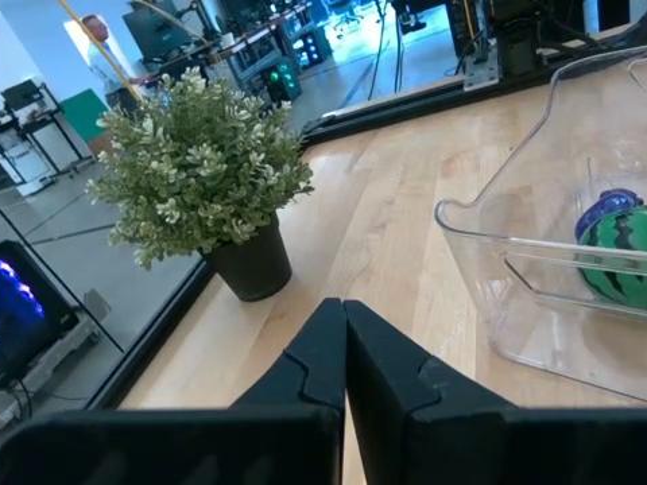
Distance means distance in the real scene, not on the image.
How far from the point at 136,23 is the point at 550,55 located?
15.084ft

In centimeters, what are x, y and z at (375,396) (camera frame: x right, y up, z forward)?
(0.9, -2.7, 7.6)

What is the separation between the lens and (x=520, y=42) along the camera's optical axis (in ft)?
2.10

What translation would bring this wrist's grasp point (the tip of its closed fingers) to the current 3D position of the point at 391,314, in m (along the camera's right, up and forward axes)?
(0.049, -0.039, 0.250)

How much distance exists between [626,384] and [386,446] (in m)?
0.24

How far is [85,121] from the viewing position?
16.759ft

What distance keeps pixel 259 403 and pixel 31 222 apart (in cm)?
525.9

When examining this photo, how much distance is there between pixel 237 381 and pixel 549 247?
0.26 m

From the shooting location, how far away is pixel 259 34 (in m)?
4.52

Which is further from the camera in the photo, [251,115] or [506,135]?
[506,135]

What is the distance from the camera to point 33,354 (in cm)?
211.4

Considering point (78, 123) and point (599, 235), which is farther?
point (78, 123)

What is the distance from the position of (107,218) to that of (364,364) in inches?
173.22

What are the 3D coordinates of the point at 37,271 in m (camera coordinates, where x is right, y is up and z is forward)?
(-1.514, -0.154, 2.228)

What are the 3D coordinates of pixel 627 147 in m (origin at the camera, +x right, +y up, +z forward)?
(0.288, 0.090, 0.423)

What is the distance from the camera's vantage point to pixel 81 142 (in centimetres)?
510.3

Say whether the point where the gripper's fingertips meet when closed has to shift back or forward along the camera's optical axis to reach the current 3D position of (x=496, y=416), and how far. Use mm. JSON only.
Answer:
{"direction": "back", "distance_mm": 71}

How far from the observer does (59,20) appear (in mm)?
4822

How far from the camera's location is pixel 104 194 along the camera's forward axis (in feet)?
1.17

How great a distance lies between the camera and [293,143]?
37.6 centimetres

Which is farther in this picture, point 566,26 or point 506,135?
point 566,26

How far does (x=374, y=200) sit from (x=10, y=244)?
2.30 meters

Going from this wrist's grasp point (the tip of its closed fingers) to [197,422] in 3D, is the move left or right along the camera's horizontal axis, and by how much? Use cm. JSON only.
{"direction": "left", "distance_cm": 1.6}

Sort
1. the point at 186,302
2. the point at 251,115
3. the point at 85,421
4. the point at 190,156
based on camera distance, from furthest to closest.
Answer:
1. the point at 186,302
2. the point at 251,115
3. the point at 190,156
4. the point at 85,421

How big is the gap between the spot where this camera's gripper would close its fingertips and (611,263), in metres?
0.14

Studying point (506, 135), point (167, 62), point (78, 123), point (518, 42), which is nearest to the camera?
point (506, 135)

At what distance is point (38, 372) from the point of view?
2065mm
